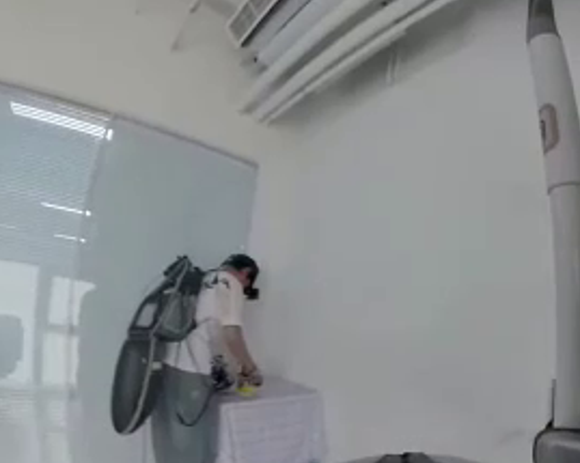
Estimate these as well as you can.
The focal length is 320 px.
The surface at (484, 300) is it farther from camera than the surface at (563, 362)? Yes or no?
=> yes
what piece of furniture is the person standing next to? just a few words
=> a cloth-covered table
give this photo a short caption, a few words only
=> person with backpack gear working at a table
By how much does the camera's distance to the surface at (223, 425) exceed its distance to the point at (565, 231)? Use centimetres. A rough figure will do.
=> ~139 centimetres
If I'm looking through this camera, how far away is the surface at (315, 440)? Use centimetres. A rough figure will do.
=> ~172 centimetres
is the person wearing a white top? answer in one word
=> yes
